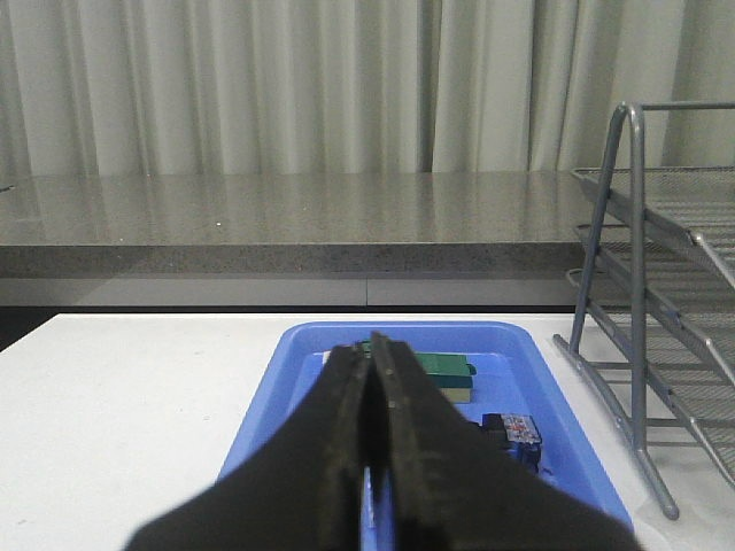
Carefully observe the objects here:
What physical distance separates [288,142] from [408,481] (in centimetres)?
117.6

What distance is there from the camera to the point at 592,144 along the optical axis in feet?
3.990

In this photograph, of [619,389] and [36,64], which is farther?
[36,64]

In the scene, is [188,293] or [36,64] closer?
[188,293]

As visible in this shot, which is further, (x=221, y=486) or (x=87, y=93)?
(x=87, y=93)

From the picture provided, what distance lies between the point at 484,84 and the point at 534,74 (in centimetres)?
10.9

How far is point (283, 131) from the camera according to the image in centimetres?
121.0

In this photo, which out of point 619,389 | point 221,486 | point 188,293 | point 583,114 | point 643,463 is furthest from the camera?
point 583,114

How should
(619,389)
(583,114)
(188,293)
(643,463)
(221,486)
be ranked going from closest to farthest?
(221,486) → (643,463) → (619,389) → (188,293) → (583,114)

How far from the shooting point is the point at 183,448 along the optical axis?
0.475 metres

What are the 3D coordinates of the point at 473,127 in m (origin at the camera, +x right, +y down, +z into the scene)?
(0.225, -0.262, 1.209)

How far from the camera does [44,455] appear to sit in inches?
18.52

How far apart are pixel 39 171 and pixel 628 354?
1.288m

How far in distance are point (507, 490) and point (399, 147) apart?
3.879 ft

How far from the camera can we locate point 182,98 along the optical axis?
1242 millimetres

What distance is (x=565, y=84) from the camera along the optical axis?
116.7 centimetres

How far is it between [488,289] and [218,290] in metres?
0.358

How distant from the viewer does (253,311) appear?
764mm

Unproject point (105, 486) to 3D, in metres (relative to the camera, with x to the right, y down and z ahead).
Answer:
(-0.201, 0.180, 0.433)

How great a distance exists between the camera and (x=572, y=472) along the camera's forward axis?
404mm

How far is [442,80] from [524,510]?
1172 mm

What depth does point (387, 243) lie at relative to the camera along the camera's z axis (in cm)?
72.1

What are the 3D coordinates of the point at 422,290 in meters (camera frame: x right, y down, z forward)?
(0.071, 0.054, 0.744)
